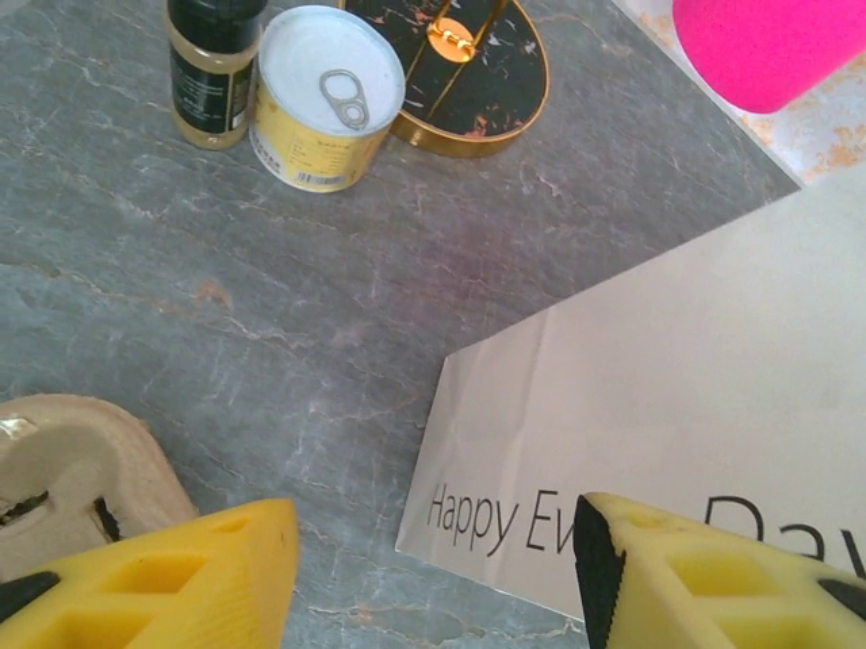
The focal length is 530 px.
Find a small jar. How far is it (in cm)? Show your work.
Pixel: (211, 69)
Opposite edges: (171, 75), (252, 75)
Apparent size = 252 - 171 = 81 px
True size ≈ 3.9 cm
Depth = focal length * true size / apparent size = 530 * 3.9 / 81 = 25.5 cm
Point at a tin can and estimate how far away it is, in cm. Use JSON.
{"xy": [328, 95], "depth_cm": 26.4}
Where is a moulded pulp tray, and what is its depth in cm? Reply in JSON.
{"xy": [75, 467], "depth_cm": 21.0}
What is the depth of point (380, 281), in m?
0.315
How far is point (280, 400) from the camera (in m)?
0.276
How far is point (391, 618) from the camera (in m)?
0.270
